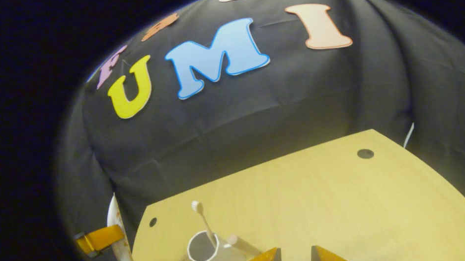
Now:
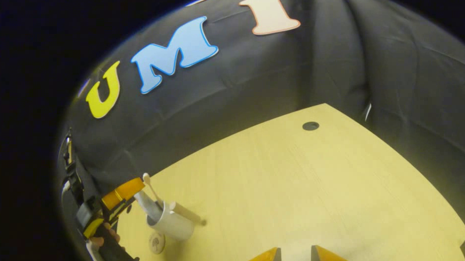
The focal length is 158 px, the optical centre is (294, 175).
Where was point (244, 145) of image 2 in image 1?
[299, 168]
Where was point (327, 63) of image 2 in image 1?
[376, 87]
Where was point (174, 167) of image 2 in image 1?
[212, 185]
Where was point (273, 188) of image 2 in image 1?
[344, 218]
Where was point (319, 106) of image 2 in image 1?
[368, 131]
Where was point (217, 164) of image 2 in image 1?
[270, 188]
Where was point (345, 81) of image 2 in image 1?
[391, 106]
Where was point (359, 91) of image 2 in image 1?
[403, 116]
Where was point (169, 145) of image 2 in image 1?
[206, 160]
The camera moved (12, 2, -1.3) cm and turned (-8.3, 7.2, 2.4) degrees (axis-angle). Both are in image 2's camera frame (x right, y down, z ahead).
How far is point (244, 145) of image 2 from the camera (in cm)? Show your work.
Same point in image 1: (299, 168)
Lens distortion: too large to triangulate
Depth by eye: about 50.8 cm
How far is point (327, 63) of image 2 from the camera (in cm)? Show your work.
Same point in image 1: (376, 87)
Lens distortion: too large to triangulate
Depth by eye: about 45.1 cm
